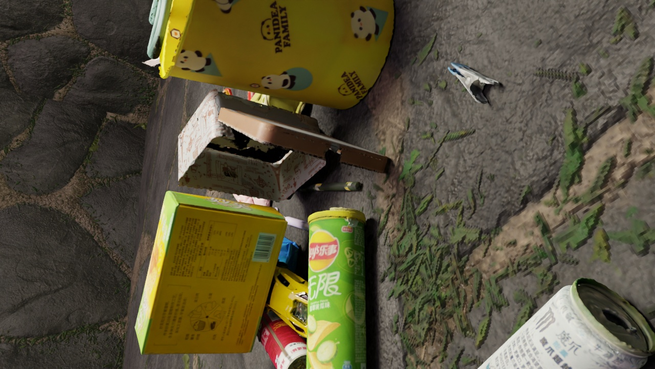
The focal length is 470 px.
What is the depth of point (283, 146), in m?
0.552
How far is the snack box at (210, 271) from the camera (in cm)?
64.8
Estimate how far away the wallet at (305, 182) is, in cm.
76.6
